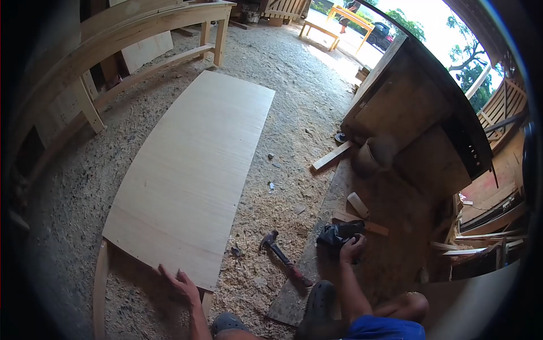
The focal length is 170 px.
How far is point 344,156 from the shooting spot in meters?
1.000

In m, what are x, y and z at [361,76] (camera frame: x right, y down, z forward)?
(0.954, -0.951, 1.468)

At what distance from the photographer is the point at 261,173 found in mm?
791

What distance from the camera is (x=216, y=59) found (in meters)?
1.019

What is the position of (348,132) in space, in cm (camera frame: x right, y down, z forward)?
(54.1, -24.2, 111.3)

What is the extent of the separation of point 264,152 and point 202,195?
39.0 cm

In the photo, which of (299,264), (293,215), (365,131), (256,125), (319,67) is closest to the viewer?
(299,264)

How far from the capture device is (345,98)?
4.398 feet

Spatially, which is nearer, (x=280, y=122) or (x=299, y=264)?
(x=299, y=264)

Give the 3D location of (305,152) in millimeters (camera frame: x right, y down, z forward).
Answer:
(188, -82, 947)

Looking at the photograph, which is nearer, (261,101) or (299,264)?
(299,264)

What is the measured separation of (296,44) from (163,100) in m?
1.746

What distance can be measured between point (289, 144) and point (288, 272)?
62.8 cm

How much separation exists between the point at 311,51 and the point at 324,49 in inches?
19.51

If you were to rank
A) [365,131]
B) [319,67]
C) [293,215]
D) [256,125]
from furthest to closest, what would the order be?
[319,67], [365,131], [256,125], [293,215]

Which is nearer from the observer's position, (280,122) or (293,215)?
(293,215)

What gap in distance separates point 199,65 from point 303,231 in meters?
1.274

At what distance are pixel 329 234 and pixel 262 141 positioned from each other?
21.68 inches

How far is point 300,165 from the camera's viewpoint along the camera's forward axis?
88.6 centimetres

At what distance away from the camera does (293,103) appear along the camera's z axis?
1094 millimetres

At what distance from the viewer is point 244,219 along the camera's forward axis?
67.1 centimetres

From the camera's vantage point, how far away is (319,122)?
3.603 ft

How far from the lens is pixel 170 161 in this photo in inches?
23.13
